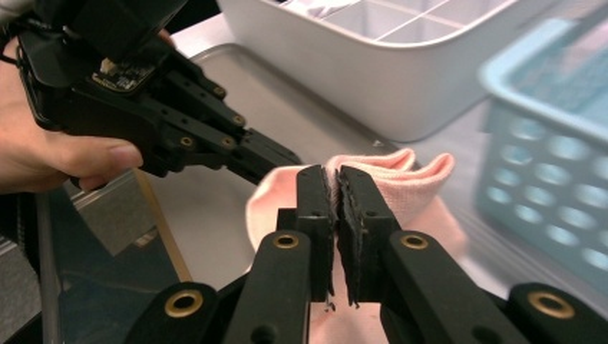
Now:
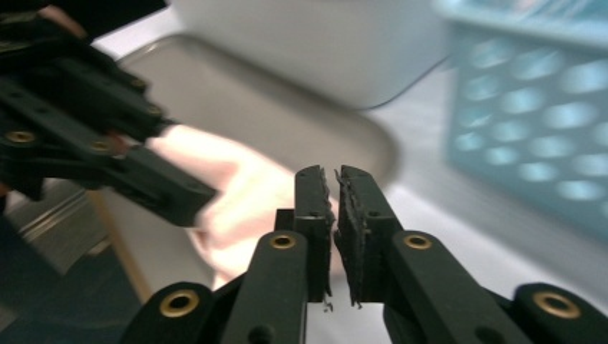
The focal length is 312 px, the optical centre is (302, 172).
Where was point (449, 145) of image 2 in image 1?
[479, 192]
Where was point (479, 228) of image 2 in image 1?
[500, 277]
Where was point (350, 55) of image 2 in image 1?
[394, 96]
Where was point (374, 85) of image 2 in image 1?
[414, 123]
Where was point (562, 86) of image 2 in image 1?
[591, 171]
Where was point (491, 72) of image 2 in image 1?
[525, 144]
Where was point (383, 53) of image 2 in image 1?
[426, 98]
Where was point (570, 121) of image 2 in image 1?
[596, 200]
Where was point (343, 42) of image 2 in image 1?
[388, 85]
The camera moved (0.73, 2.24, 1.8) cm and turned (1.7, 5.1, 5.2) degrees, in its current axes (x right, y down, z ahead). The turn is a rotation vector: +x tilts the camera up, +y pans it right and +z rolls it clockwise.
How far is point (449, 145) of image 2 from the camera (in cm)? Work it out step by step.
Same point in image 1: (479, 192)
Lens distortion: small
Corrected for the turn = (479, 192) rotated by (-1.7, -5.1, -5.2) degrees = (446, 186)
Disparity in y = 186 − 145 = 41 px
Pixels from centre = 186 − 172 = 14 px
Depth = (focal length × move down − pixels from centre × move ahead) ÷ disparity = (312 × 2.24 − 14 × 1.8) ÷ 41 = (698.88 − 25.2) ÷ 41 = 673.68 ÷ 41 = 16.4 cm
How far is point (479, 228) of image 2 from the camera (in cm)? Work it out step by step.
Same point in image 1: (500, 277)
Lens distortion: small
Corrected for the turn = (500, 277) rotated by (-1.7, -5.1, -5.2) degrees = (473, 265)
Disparity in y = 265 − 228 = 37 px
Pixels from centre = 265 − 172 = 93 px
Depth = (focal length × move down − pixels from centre × move ahead) ÷ disparity = (312 × 2.24 − 93 × 1.8) ÷ 37 = (698.88 − 167.4) ÷ 37 = 531.48 ÷ 37 = 14.4 cm
